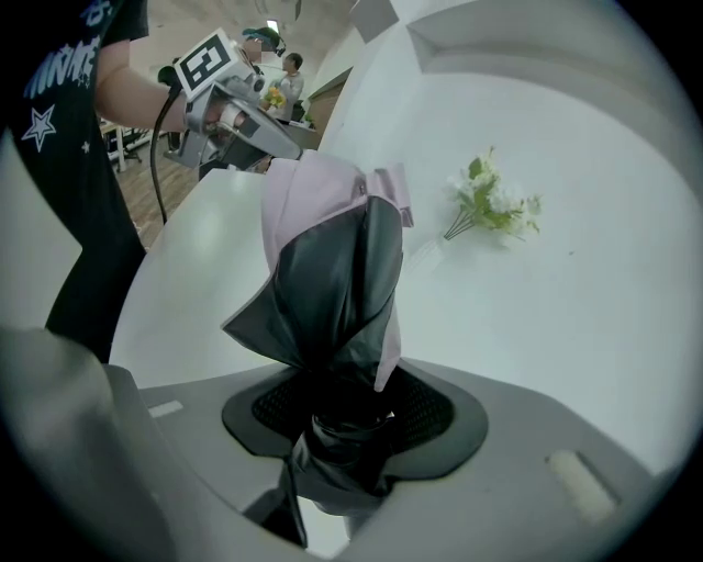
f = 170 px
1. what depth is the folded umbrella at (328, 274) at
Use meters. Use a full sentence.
The distance between the lens and the folded umbrella at (328, 274) is 0.091 meters.
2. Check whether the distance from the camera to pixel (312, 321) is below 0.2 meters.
yes
